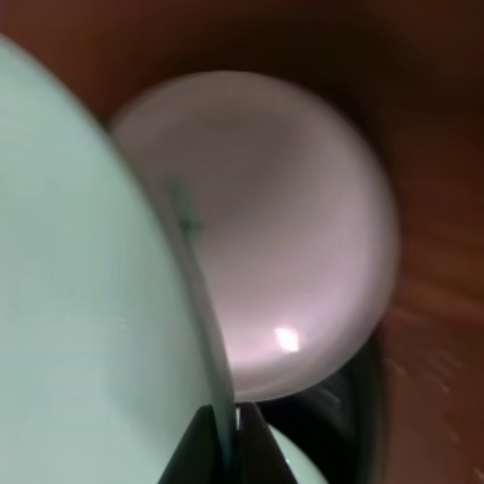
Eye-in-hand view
[request] How long is the white plate at <292, 224>, measured along its longest visible side?
[reply] The span of the white plate at <292, 224> along its longest direction is 193 mm.
[request] Quick one: is the white plate at <292, 224> under 270 mm wide? Reply YES or NO.
[reply] YES
[request] What's the camera's distance to the white plate at <292, 224>?
[reply] In this image, the depth of the white plate at <292, 224> is roughly 288 mm.
